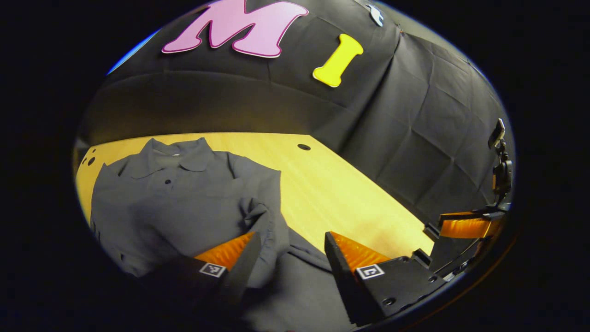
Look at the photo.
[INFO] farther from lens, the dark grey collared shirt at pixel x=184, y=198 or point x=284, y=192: point x=284, y=192
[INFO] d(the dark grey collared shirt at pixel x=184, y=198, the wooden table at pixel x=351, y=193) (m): 0.40
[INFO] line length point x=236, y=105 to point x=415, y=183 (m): 0.97
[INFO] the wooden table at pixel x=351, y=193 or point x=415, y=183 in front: wooden table at pixel x=351, y=193
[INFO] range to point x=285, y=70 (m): 0.37
